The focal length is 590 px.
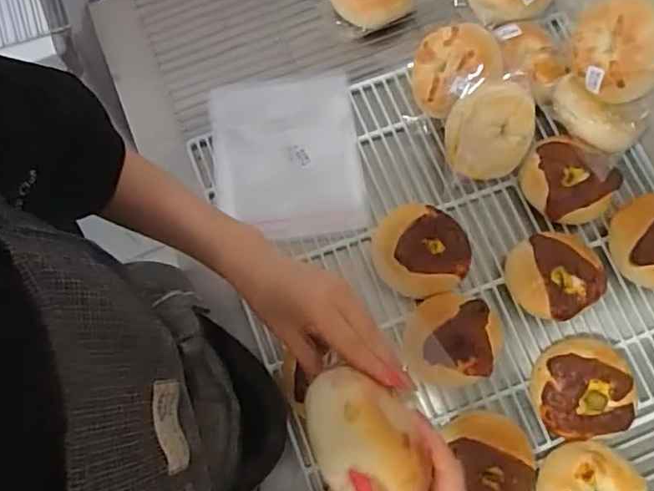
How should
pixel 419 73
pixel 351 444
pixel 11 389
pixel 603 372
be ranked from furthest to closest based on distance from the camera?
pixel 419 73
pixel 603 372
pixel 11 389
pixel 351 444

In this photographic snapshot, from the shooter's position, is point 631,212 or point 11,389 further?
point 631,212

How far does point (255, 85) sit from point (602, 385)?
1.742 feet

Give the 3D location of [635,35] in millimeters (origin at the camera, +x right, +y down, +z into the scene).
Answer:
(319, -217, 612)

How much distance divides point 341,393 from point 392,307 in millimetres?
315

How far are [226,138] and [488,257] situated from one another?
353 millimetres

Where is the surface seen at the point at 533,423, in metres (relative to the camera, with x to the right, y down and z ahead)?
(0.235, 0.203, 0.673)

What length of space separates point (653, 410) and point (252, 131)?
568mm

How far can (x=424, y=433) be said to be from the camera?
0.402 m

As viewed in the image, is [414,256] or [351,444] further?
[414,256]

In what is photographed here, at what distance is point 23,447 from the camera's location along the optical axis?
0.455 meters

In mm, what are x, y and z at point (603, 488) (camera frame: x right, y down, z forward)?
(283, 248, 606)

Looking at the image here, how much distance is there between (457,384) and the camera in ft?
2.173

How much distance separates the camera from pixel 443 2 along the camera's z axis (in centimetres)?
78.3

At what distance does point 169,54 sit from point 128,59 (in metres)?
0.052

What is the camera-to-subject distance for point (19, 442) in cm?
45.5

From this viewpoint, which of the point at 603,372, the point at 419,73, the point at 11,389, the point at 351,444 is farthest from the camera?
the point at 419,73

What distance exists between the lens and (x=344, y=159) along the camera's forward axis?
0.730 m

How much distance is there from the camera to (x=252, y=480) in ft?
1.776

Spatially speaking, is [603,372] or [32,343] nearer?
[32,343]

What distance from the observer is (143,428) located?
36.0 centimetres

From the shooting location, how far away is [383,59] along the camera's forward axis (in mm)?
771
